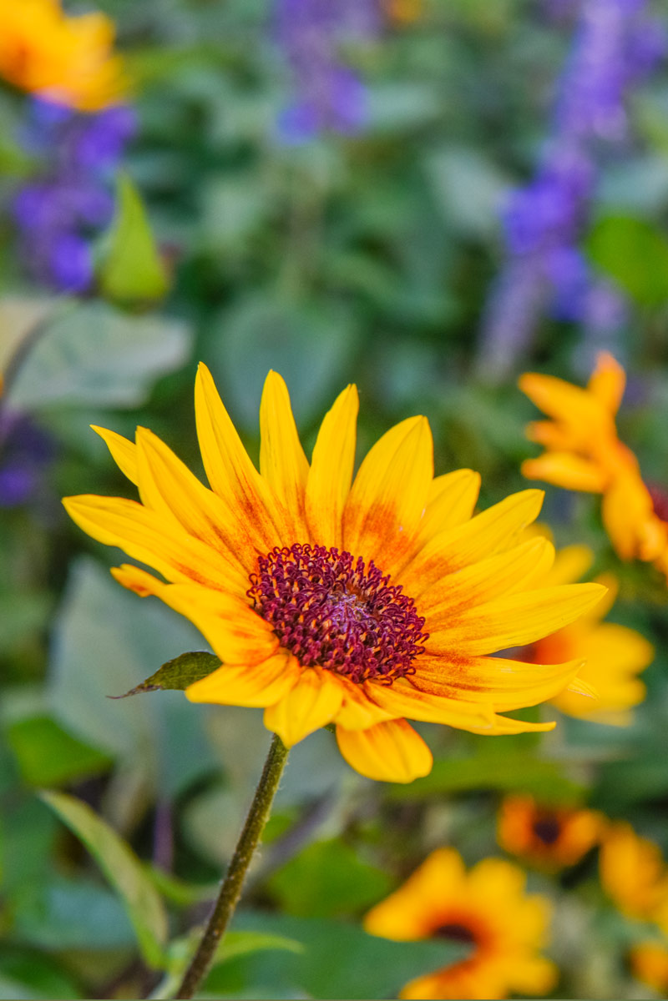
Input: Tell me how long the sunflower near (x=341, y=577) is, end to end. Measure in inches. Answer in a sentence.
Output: From one end to the other, the sunflower near (x=341, y=577) is roughly 3.5 in.
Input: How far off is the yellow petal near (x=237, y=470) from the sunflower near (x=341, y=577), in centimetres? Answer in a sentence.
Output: Taking depth into account, the sunflower near (x=341, y=577) and the yellow petal near (x=237, y=470) are 2.9 cm apart.
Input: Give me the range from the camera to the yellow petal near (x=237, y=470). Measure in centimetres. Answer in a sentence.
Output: In this image, the depth of the yellow petal near (x=237, y=470) is roughly 23.9 cm.
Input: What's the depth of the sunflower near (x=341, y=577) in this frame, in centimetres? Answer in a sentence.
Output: The sunflower near (x=341, y=577) appears at a camera distance of 25.3 cm.
